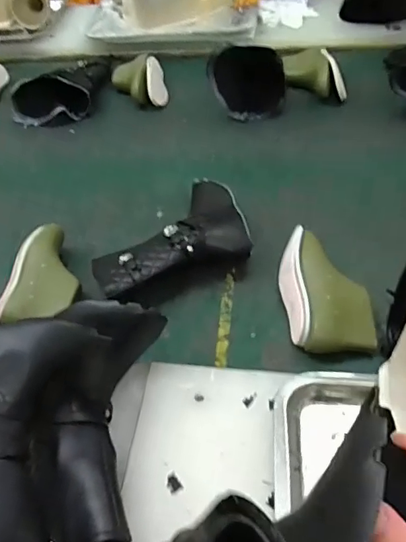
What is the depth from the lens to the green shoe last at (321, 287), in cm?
61.9
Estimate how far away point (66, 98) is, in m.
1.018
